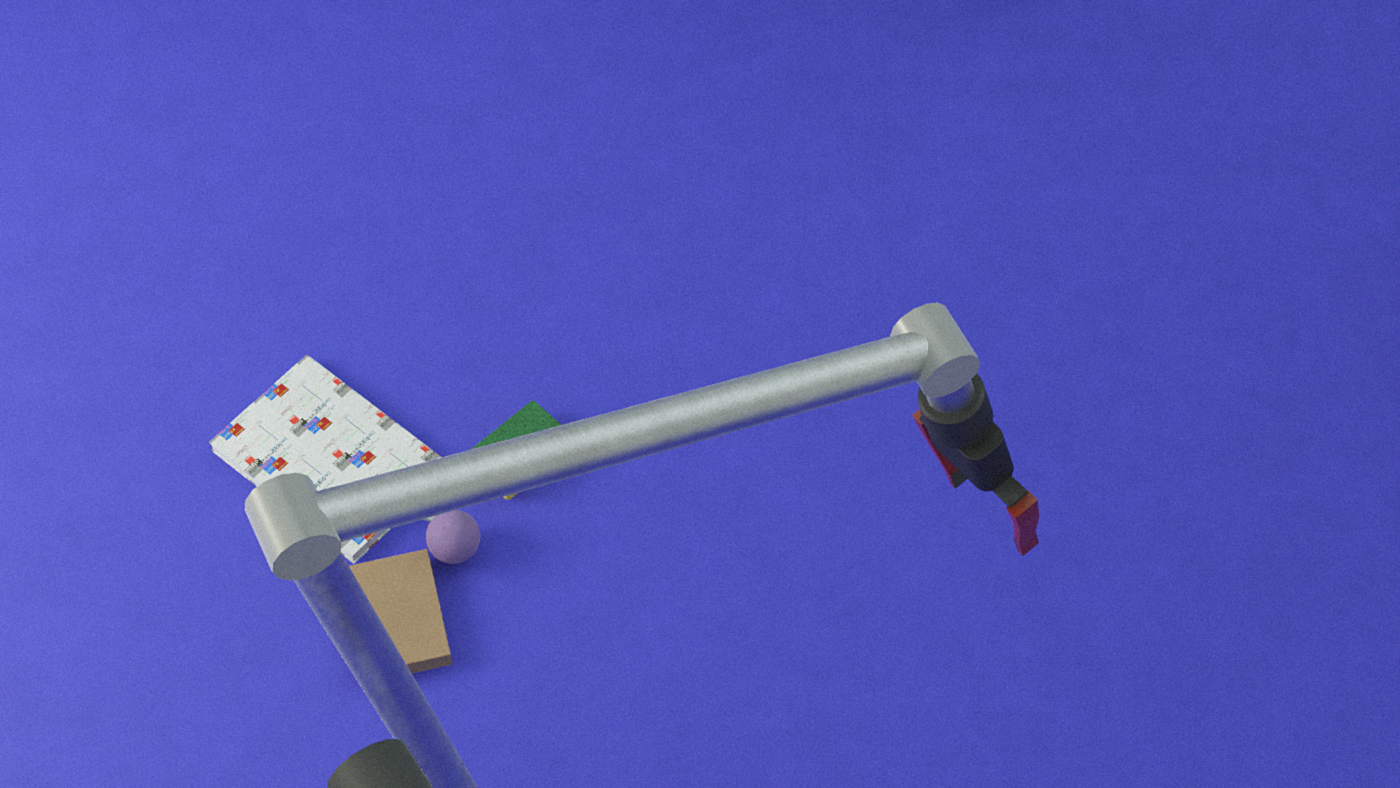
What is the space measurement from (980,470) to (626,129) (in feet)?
3.226

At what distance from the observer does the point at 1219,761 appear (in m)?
2.665

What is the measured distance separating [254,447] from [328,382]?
0.111 meters

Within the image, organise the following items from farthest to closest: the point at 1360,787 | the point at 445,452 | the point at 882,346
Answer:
the point at 445,452 → the point at 1360,787 → the point at 882,346

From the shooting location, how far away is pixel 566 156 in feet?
10.146

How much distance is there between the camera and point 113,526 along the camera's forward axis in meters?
2.833

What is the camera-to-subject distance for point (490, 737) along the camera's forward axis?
2.692m

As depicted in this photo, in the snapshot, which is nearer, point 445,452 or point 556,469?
point 556,469

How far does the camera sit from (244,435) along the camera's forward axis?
2.872m

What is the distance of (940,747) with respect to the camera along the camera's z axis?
105.43 inches

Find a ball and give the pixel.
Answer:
(453, 537)

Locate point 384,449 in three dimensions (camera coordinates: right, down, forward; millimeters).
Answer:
(-339, 60, 2860)

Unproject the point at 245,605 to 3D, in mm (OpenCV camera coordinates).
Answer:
(-474, 221, 2778)

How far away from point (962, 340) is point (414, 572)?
0.832 metres

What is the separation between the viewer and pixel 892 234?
302.4cm

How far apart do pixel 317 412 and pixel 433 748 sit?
0.729 meters

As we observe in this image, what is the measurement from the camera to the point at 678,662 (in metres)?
2.734

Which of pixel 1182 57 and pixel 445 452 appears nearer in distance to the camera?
pixel 445 452
